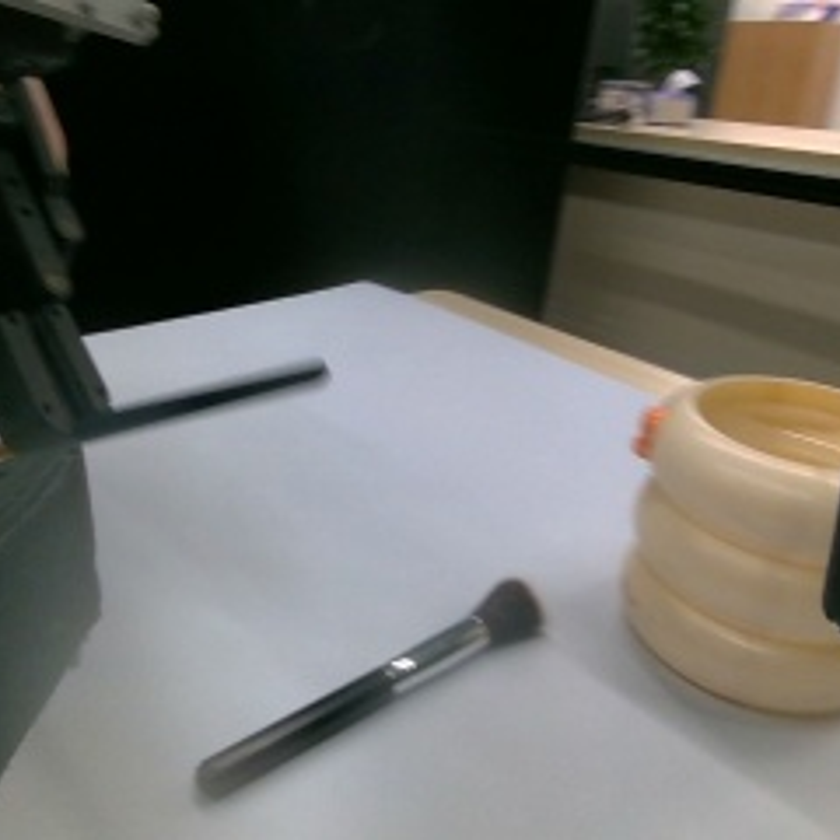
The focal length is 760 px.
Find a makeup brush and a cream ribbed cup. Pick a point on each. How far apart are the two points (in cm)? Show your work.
Makeup brush: at (365, 687), depth ≈ 27.1 cm
Cream ribbed cup: at (750, 533), depth ≈ 25.0 cm
Offset in the image plane ≈ 14.0 cm
Depth offset = 27.1 - 25.0 = 2.1 cm
Distance = √(offset in the image plane² + depth offset²) = √(14.0² + 2.1²) = 14.2 cm
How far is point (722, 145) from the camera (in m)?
1.331
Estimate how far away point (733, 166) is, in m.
1.155
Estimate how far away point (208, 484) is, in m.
0.409
